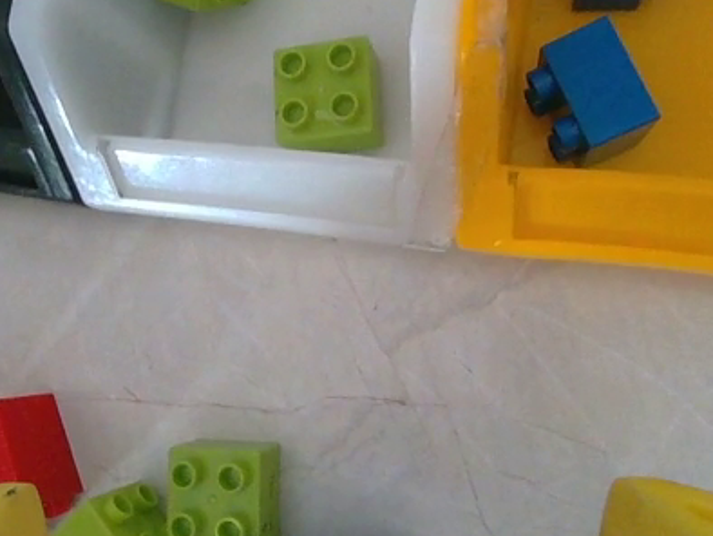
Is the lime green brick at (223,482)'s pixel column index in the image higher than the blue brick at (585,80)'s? no
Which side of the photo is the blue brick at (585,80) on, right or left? right
